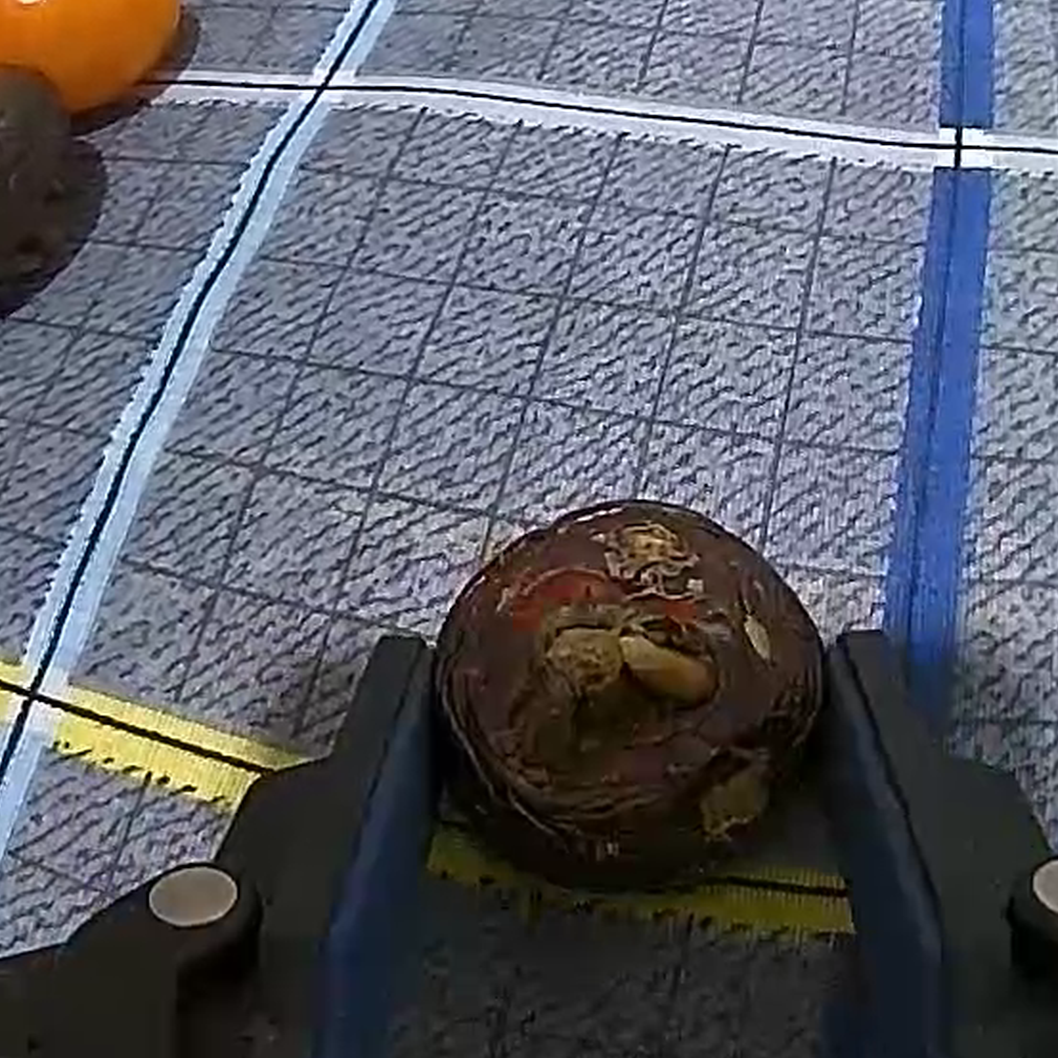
How wide does the hand have to open to take the dark brown wrinkled fruit at pixel (618, 662)?
(1) 3.6 cm
(2) 2.0 cm
1
